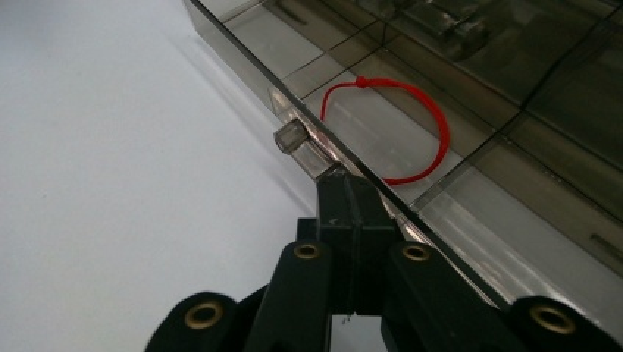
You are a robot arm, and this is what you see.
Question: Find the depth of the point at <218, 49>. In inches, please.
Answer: 6.6 inches

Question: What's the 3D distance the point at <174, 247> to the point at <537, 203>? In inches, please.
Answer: 5.4 inches

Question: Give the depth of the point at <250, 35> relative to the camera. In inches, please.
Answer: 6.9 inches

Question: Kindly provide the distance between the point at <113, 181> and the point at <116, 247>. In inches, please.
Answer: 1.2 inches

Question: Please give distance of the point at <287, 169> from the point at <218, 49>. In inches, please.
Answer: 3.2 inches

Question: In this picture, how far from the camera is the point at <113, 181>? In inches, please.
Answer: 5.4 inches

